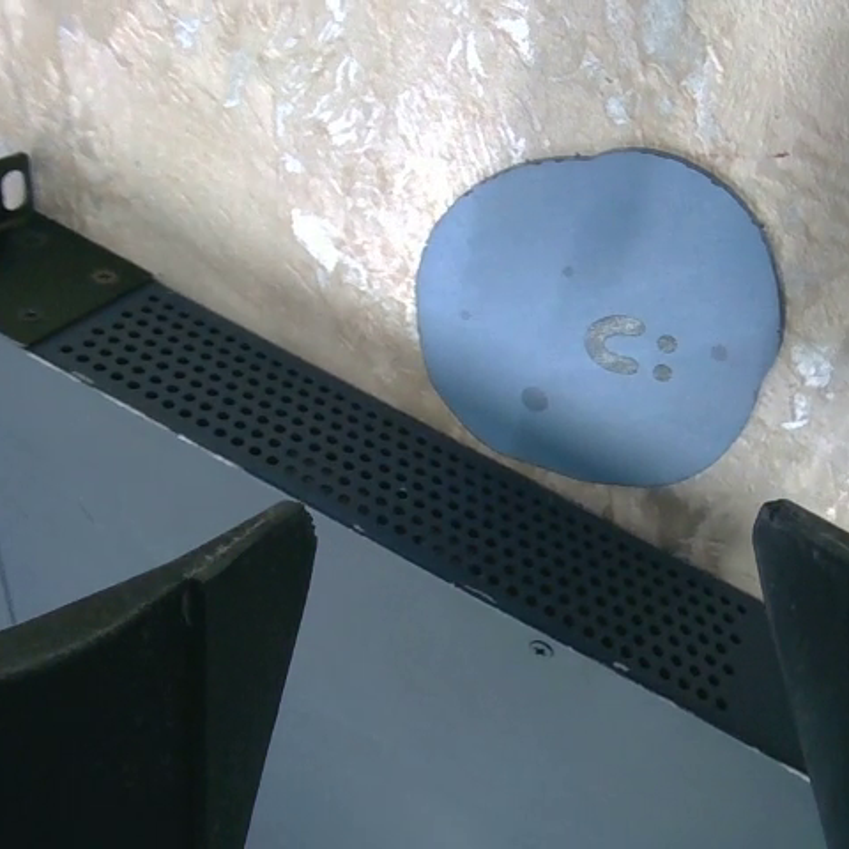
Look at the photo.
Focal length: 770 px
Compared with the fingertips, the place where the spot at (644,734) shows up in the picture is lower.
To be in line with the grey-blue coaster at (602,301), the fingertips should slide 1.5 centimeters right.
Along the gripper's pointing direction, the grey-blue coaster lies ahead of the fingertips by 4.6 centimeters.
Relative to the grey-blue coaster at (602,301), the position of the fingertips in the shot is lower.
